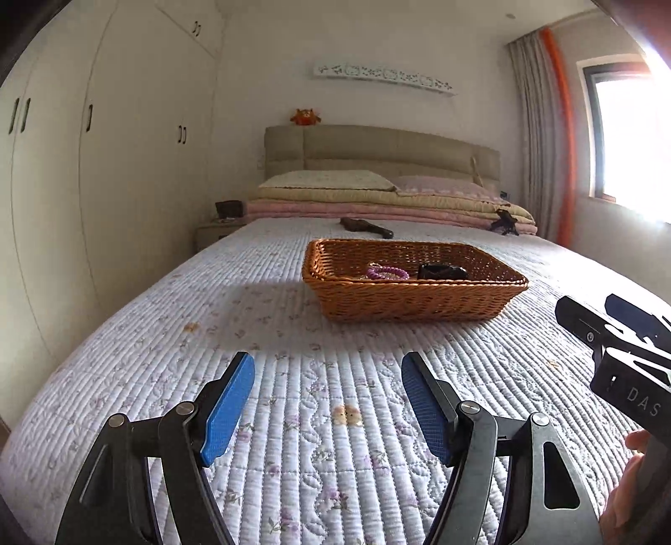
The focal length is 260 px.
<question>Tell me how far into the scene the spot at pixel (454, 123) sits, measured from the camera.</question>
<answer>Approx. 166 centimetres.</answer>
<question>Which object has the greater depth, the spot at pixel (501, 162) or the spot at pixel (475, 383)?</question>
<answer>The spot at pixel (501, 162).</answer>
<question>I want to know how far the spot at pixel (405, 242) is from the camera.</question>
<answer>Approx. 41 centimetres.</answer>
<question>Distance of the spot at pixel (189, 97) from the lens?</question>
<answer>Approx. 125 centimetres.</answer>
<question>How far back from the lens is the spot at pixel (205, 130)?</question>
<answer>Approx. 159 centimetres.</answer>
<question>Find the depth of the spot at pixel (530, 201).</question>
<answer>Approx. 174 centimetres.</answer>
